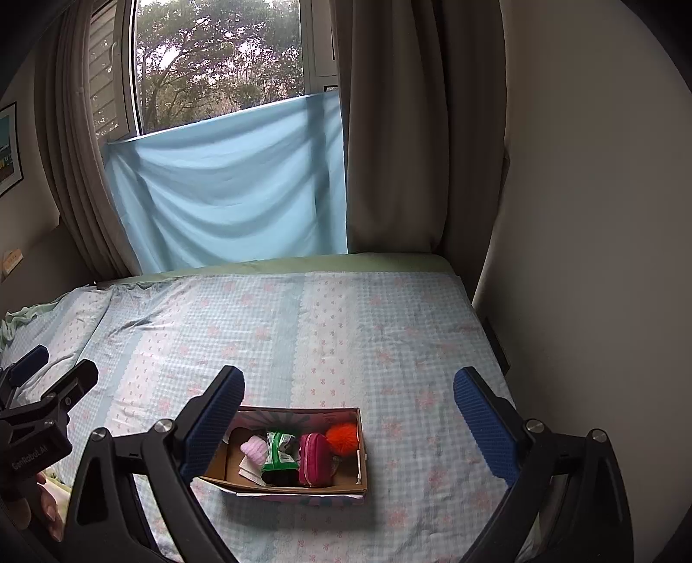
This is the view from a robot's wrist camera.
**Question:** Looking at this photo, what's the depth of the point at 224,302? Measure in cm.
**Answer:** About 85.9 centimeters

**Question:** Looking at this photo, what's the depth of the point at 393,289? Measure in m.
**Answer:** About 0.862 meters

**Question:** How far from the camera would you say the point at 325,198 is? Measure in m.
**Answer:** About 1.115 meters

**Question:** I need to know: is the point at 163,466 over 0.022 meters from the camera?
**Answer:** Yes

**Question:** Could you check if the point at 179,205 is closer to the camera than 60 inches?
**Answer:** Yes

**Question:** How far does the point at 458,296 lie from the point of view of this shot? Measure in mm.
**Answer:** About 816 millimeters

